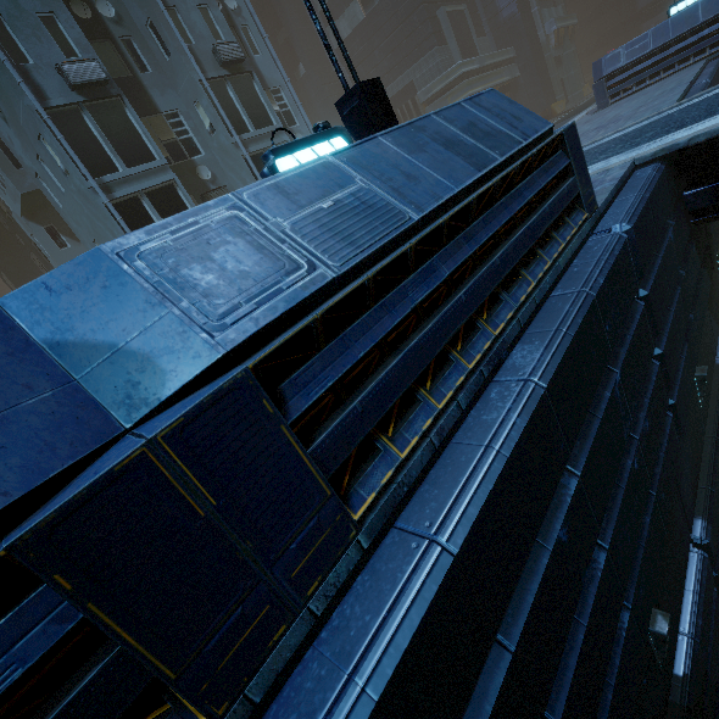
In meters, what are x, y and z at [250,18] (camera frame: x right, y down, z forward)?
(-5.28, -16.60, 19.31)

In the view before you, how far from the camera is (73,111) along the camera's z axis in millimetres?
13276

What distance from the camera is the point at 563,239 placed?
450cm

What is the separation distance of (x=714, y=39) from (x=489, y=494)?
22409 millimetres

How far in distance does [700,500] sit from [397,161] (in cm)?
867

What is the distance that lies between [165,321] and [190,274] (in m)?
0.31

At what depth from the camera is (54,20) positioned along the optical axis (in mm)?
13116

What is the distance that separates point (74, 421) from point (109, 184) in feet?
50.1

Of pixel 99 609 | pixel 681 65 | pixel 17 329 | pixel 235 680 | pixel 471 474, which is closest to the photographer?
pixel 99 609

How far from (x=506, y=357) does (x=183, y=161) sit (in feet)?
59.3

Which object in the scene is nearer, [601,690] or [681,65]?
[601,690]

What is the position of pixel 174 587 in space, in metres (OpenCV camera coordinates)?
(-0.75, 0.93, 1.61)

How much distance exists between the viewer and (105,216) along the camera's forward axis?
13596 millimetres

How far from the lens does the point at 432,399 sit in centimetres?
279

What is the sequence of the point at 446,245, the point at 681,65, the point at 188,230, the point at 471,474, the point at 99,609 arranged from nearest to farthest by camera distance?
the point at 99,609 → the point at 188,230 → the point at 471,474 → the point at 446,245 → the point at 681,65

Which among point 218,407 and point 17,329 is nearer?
point 218,407

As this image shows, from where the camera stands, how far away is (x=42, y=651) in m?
1.35

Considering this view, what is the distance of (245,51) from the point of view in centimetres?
1910

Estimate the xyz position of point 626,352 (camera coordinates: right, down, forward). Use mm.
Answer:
(3047, -75, 4337)

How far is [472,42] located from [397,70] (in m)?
6.31

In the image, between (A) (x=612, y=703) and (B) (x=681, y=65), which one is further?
(B) (x=681, y=65)

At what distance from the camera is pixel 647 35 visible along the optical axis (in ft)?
53.2

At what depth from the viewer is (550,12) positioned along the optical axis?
34.3 metres
